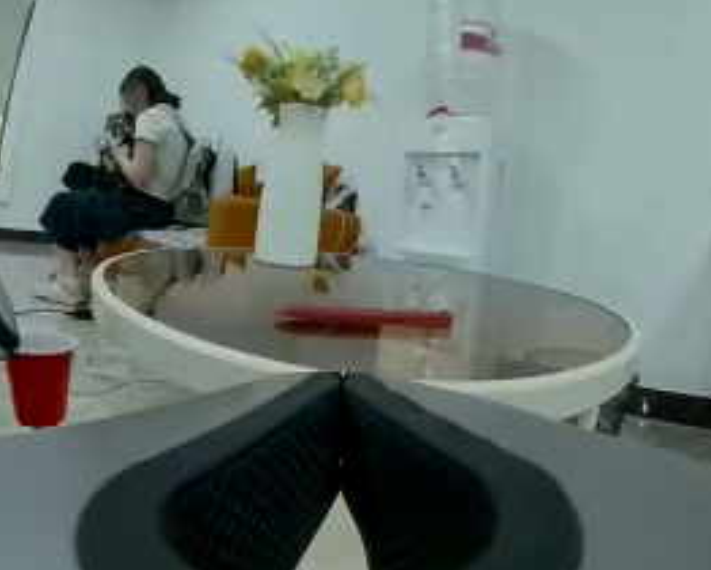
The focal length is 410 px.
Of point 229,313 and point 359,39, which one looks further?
point 359,39

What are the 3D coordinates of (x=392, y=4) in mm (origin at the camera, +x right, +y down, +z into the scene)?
(173, -1221, 1523)

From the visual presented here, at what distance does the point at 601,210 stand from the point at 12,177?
3.640 metres

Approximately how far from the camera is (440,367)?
25.3 cm

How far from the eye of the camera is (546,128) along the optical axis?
4.015 feet

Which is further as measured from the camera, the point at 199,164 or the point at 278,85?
the point at 199,164

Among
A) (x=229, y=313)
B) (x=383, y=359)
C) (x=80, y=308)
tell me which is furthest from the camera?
(x=80, y=308)

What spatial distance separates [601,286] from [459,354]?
1127mm

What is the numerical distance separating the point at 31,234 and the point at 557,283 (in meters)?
3.446

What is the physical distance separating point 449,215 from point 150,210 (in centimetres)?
123.7

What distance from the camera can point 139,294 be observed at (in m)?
0.316

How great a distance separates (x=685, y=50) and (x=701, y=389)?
100.9 cm

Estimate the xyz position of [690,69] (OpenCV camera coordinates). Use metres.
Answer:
(1.025, -0.578, 0.919)

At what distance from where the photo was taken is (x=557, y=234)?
124.9 cm

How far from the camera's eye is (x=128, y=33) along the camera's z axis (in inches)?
109.18

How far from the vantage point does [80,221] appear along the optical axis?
1540 millimetres

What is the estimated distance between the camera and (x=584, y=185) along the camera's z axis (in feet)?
3.858

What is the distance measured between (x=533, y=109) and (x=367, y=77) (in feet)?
2.494

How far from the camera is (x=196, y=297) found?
1.132ft

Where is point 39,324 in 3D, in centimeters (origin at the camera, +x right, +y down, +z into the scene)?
(-113.4, 20.1, 130.8)

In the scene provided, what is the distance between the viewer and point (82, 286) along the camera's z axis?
1.617 m

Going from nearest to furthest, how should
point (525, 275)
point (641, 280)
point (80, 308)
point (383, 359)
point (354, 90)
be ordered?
point (383, 359) < point (354, 90) < point (641, 280) < point (525, 275) < point (80, 308)

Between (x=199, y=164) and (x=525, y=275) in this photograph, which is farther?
(x=199, y=164)
